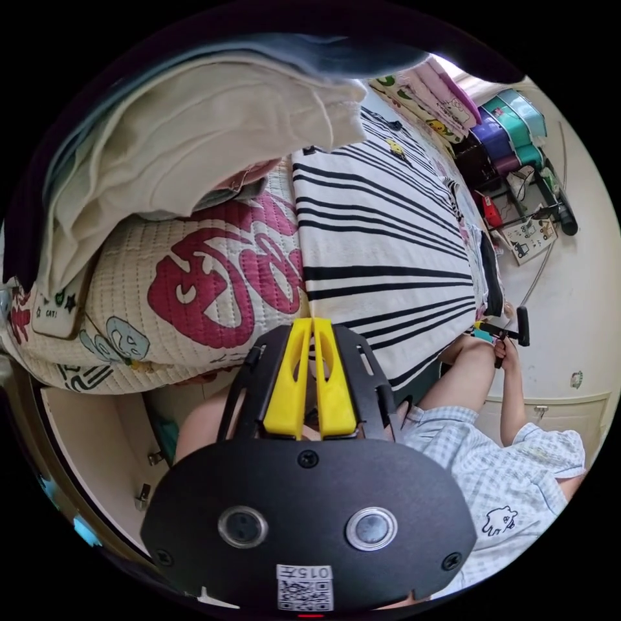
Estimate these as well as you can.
Can you see whether the spot at pixel (339, 333) or the spot at pixel (312, 229) is farther from the camera?
=> spot at pixel (312, 229)
Of the spot at pixel (216, 181) and the spot at pixel (404, 193), which one is farther from the camera?
=> spot at pixel (404, 193)
Looking at this photo, what's the depth of the spot at pixel (367, 301) (metres)? Number only.
=> 0.243
Distance of the spot at pixel (389, 369) from the lens (metres)? Number only.
=> 0.249
What's the distance from my viewpoint to the spot at pixel (266, 250) (metres)? Number only.
=> 0.188
